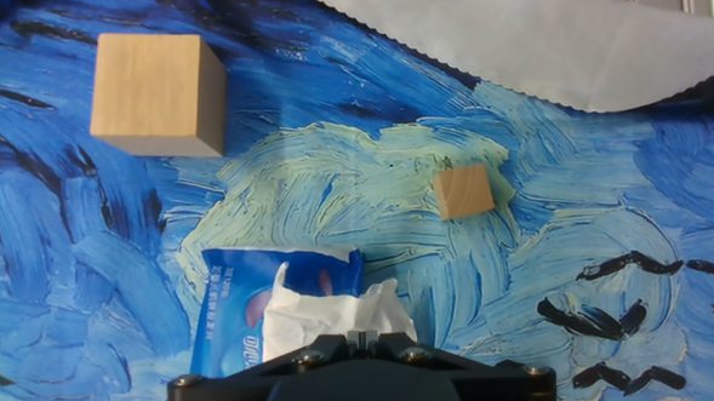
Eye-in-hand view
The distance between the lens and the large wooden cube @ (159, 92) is 30.9 centimeters.
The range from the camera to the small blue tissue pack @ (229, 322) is 30.0 centimeters.
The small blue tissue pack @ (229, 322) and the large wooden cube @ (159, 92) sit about 13.3 centimeters from each other.
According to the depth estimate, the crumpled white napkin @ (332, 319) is 29.1 centimeters from the camera.
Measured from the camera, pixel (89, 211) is 35.5 centimeters away.
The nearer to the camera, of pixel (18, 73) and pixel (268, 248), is pixel (268, 248).
